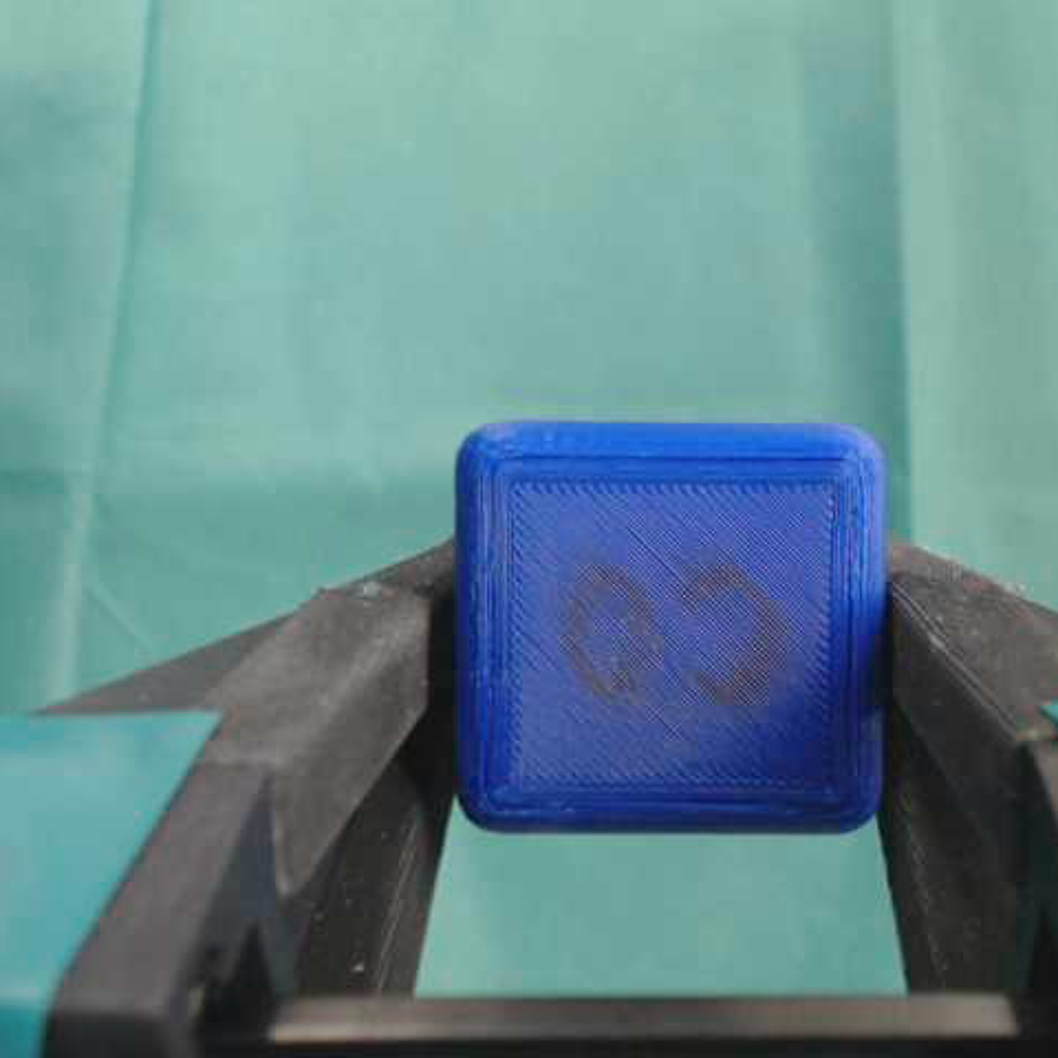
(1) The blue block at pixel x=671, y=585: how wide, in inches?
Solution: roughly 1.6in
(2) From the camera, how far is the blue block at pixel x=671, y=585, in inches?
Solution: roughly 5.4in
